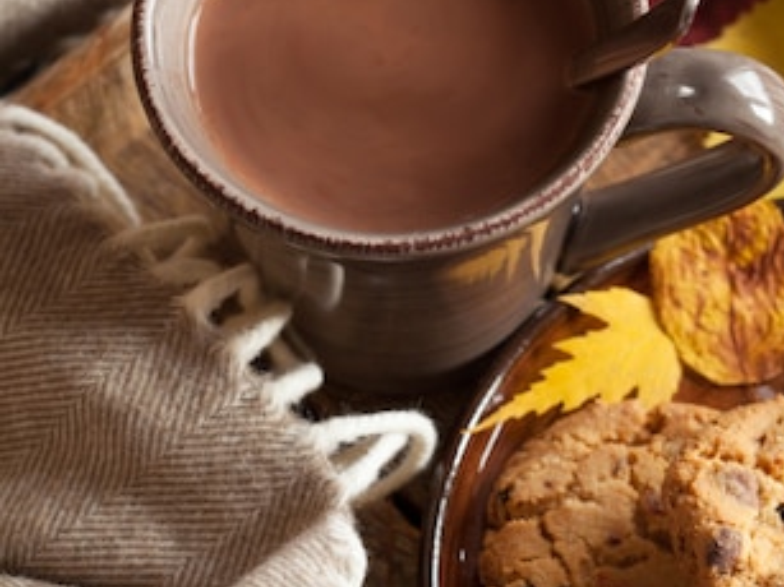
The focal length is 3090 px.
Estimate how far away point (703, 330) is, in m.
0.642
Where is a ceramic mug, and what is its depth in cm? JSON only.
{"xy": [374, 116], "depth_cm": 58.7}
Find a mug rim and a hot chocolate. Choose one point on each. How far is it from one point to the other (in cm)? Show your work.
Mug rim: at (346, 236), depth ≈ 56.7 cm
Hot chocolate: at (392, 57), depth ≈ 59.3 cm
Offset across the image ≈ 3.6 cm
Depth offset = 59.3 - 56.7 = 2.6 cm
Distance = √(offset across the image² + depth offset²) = √(3.6² + 2.6²) = 4.4 cm
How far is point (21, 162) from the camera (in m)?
0.625
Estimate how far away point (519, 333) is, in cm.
63.4
